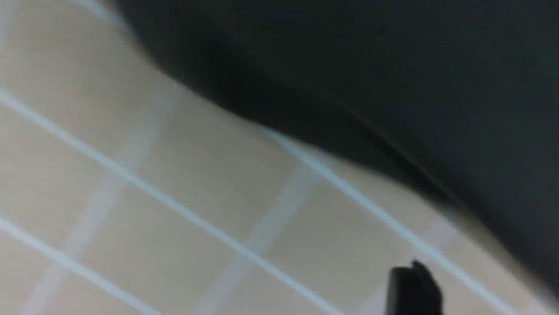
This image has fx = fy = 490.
Query: Who's closer to the camera, the surface at (136,261) or the surface at (76,40)?
Result: I'd say the surface at (76,40).
Query: What's the z-distance of the surface at (62,204) from the camera (m)?
Result: Maybe 0.151 metres.
Query: What's the spatial distance between the surface at (425,156) and the surface at (76,40) (m)?
Result: Approximately 0.101 metres.
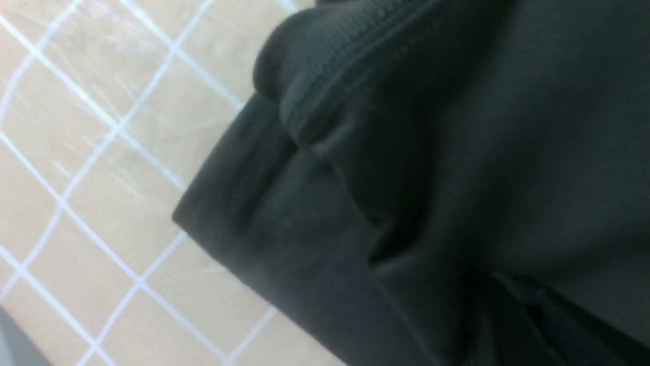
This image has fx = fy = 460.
Query: Who's closer to the camera, the surface at (631,220) or the surface at (32,135)?
Result: I'd say the surface at (631,220).
Query: What's the z-distance of the surface at (329,253) from the camera (m)?
Result: Maybe 0.131 metres.
Query: What's the spatial distance between the surface at (427,120) and the surface at (598,61) (m)?
Result: Approximately 0.044 metres.
